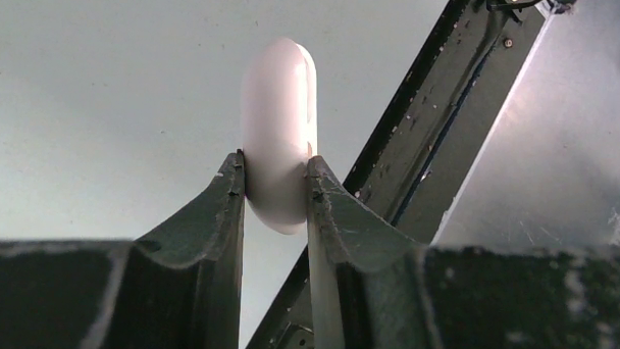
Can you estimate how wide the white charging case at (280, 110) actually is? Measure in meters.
approximately 0.024 meters
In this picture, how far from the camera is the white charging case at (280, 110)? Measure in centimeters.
approximately 13.7 centimeters
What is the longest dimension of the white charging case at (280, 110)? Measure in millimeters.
approximately 63 millimeters
